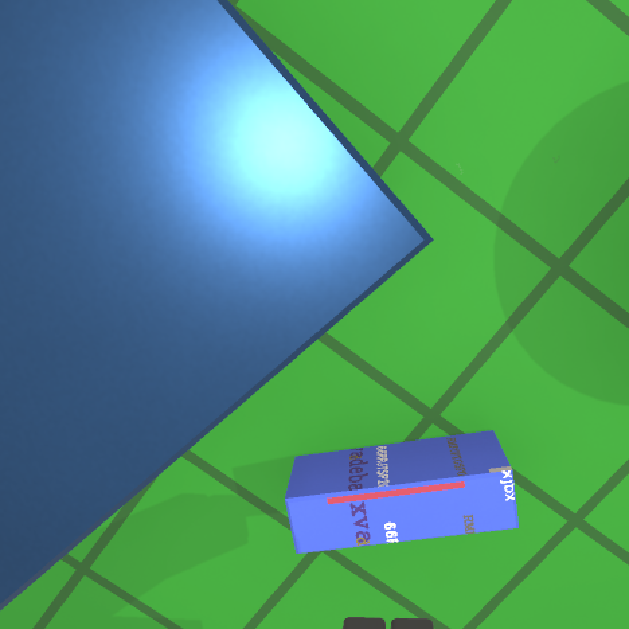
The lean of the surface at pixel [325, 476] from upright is 0 deg.
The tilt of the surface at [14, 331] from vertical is 90 deg.
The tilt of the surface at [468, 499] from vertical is 90 deg.
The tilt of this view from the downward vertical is 15 deg.
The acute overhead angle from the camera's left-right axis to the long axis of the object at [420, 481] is 10 deg.
